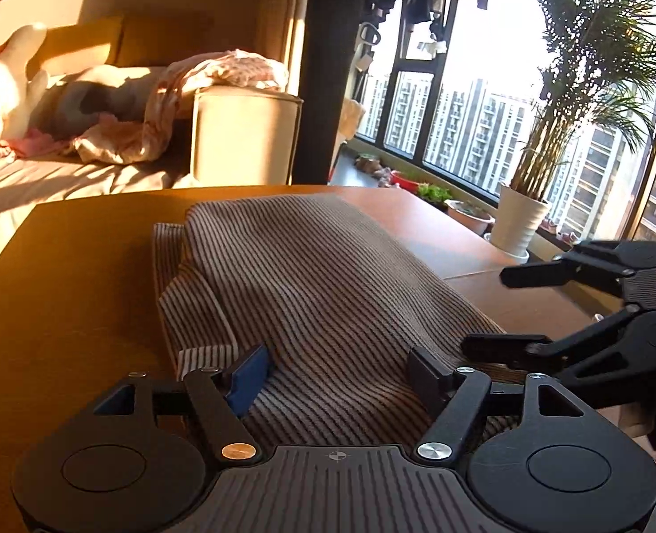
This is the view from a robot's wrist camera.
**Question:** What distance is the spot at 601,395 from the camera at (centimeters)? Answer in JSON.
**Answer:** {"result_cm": 9.8}

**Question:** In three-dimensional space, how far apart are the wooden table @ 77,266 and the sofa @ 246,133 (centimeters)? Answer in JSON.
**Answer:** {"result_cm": 53.7}

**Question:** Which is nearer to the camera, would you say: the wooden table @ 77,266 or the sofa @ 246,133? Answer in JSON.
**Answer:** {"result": "wooden table"}

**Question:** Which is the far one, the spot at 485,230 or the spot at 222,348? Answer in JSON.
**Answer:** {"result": "spot at 485,230"}

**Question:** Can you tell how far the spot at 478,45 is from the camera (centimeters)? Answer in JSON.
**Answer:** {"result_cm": 208.4}

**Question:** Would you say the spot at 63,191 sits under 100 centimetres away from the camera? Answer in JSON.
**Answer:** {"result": true}

